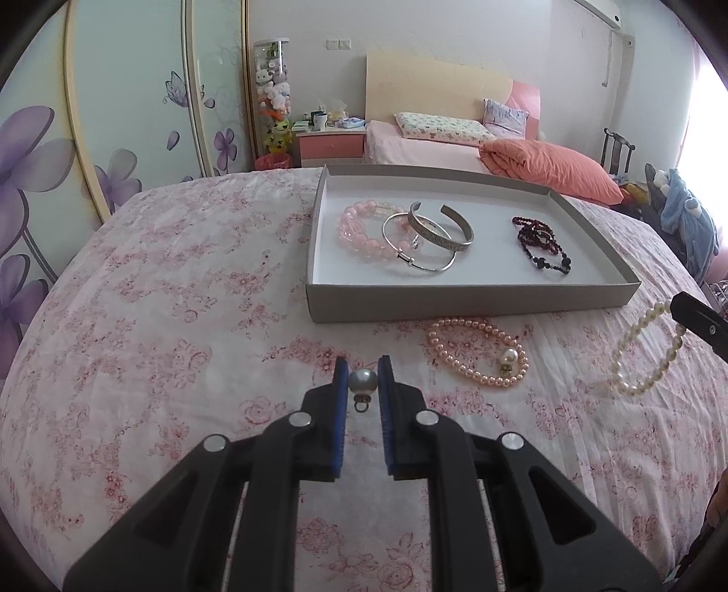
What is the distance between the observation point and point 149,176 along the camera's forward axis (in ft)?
2.572

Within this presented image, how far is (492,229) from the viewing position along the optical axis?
27.4cm

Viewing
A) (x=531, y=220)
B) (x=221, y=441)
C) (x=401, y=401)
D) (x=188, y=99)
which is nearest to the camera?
(x=221, y=441)

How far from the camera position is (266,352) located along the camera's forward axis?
0.166 metres

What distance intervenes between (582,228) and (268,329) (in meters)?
0.372

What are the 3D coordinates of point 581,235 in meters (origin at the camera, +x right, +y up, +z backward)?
(0.279, 0.078, -0.270)

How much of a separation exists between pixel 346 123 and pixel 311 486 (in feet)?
6.680

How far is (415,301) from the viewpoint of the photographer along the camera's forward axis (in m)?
0.171

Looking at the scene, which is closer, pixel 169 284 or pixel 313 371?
pixel 313 371

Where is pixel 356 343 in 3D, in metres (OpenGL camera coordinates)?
(-0.004, -0.029, -0.175)

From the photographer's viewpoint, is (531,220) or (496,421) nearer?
(496,421)

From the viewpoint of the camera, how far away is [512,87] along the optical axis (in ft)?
5.032

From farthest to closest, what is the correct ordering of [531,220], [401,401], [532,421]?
[531,220], [532,421], [401,401]

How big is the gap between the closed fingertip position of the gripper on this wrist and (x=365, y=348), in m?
0.042

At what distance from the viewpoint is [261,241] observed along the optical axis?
0.247 metres

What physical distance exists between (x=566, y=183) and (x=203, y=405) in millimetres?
1405

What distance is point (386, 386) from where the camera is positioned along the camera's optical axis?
94 mm

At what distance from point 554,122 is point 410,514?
2.953 metres

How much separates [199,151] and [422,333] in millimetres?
1515

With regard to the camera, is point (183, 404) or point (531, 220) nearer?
point (183, 404)

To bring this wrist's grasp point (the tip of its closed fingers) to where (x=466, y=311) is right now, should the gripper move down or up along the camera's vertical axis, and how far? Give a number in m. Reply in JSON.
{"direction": "up", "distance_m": 0.025}

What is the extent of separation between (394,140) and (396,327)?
1.604 m

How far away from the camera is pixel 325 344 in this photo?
17.3 centimetres

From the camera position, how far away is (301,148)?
168.2cm

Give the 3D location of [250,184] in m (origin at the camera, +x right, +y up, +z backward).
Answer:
(-0.157, 0.157, -0.344)

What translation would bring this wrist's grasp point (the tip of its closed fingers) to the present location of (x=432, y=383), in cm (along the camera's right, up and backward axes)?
(4.1, -1.6, -2.5)

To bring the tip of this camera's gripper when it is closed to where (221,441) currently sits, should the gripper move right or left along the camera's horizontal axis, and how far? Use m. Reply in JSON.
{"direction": "left", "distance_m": 0.038}
